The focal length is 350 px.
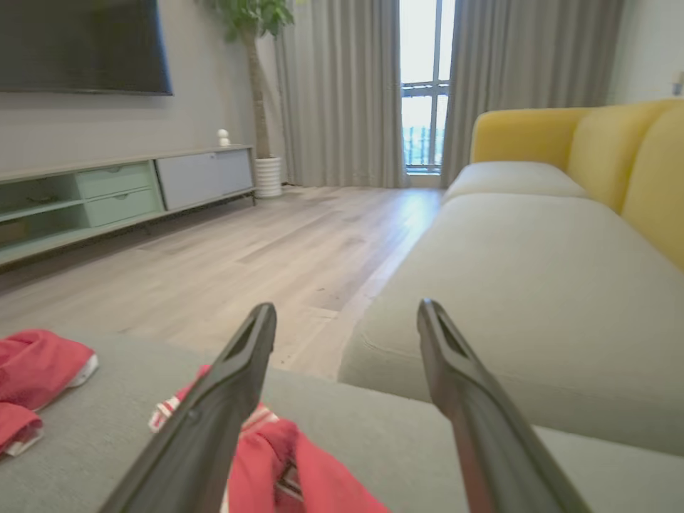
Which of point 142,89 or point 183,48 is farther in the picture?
point 183,48

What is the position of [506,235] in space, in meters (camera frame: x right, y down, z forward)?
(0.383, -0.048, 0.818)

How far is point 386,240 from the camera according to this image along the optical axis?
200.5 cm

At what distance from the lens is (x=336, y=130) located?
371.3 cm

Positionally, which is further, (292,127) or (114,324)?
(292,127)

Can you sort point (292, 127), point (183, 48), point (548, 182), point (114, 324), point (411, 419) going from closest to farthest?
point (411, 419)
point (114, 324)
point (548, 182)
point (183, 48)
point (292, 127)

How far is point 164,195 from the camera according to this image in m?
2.229

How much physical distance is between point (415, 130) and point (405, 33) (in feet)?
2.770

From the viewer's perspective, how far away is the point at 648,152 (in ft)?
3.461

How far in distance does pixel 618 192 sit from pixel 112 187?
7.733 feet

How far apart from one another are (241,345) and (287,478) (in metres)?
0.171

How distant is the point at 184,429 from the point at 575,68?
3.627m

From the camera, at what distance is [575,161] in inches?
78.35

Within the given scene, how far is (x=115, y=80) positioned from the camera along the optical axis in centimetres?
217.9

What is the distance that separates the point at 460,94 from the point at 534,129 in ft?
3.675

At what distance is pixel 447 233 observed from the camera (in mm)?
883

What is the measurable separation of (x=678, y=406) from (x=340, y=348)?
793 millimetres

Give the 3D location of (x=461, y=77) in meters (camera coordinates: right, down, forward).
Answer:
(1.032, -1.546, 3.140)

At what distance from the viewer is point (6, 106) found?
176.1 centimetres

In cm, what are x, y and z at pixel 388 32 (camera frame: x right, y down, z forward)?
(41.6, -199.5, 326.2)

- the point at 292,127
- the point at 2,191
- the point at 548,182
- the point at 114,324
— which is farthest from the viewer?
the point at 292,127

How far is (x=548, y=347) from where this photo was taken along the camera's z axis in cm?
42.8

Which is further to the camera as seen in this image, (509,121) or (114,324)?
(509,121)
